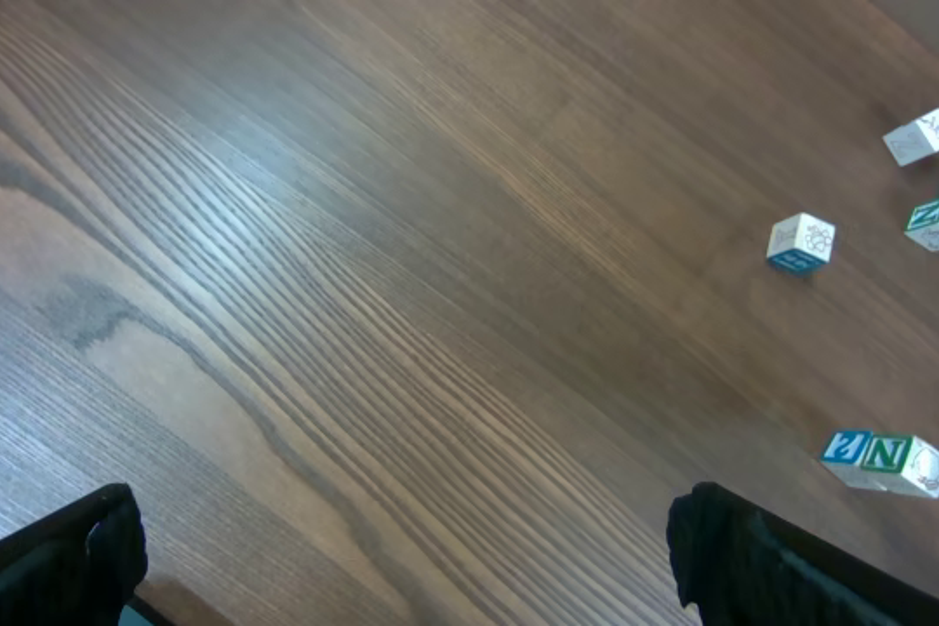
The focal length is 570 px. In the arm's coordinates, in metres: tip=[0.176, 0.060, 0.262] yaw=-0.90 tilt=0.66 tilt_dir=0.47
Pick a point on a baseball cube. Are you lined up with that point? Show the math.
Baseball cube: at (802, 237)
Going straight down, the gripper lands at: (347, 444)
Error right in the picture ≈ 0.331 m
Error up in the picture ≈ 0.150 m
Picture right, in the arm's axes = (cos(yaw), sin(yaw)) = (cos(-0.90), sin(-0.90)) = (0.622, -0.783)
Picture up, in the arm's axes = (-sin(yaw), cos(yaw)) = (0.783, 0.622)
Move = error right × picture right + error up × picture up = 0.331 × (0.622, -0.783) + 0.150 × (0.783, 0.622) = (0.323, -0.166) m
New position = tip + move = (0.176, 0.060) + (0.323, -0.166) = (0.499, -0.106) m
Length of the move = √(0.323² + (-0.166)²) = 0.363 m
Lined up (within 0.02 m)? 0.363 ≥ 0.02, so no
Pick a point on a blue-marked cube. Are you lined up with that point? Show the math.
Blue-marked cube: at (844, 451)
Going straight down, the gripper lands at: (347, 444)
Error right in the picture ≈ 0.358 m
Error up in the picture ≈ -0.006 m
Picture right, in the arm's axes = (cos(yaw), sin(yaw)) = (cos(-0.90), sin(-0.90)) = (0.622, -0.783)
Picture up, in the arm's axes = (-sin(yaw), cos(yaw)) = (0.783, 0.622)
Move = error right × picture right + error up × picture up = 0.358 × (0.622, -0.783) + (-0.006) × (0.783, 0.622) = (0.218, -0.284) m
New position = tip + move = (0.176, 0.060) + (0.218, -0.284) = (0.394, -0.224) m
Length of the move = √(0.218² + (-0.284)²) = 0.358 m
Lined up (within 0.02 m)? 0.358 ≥ 0.02, so no
